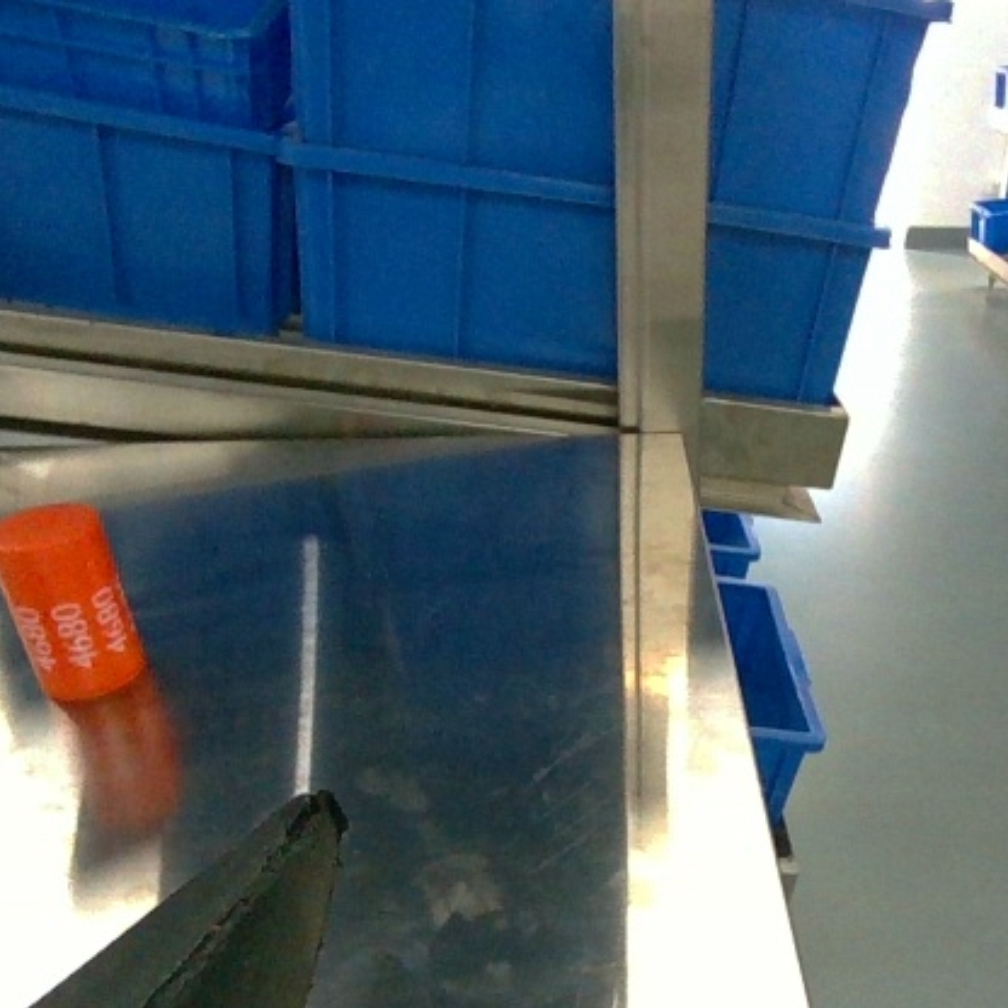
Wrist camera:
max dimension of the capacitor	9.4 cm
shallower of the smaller blue bin and the capacitor	the capacitor
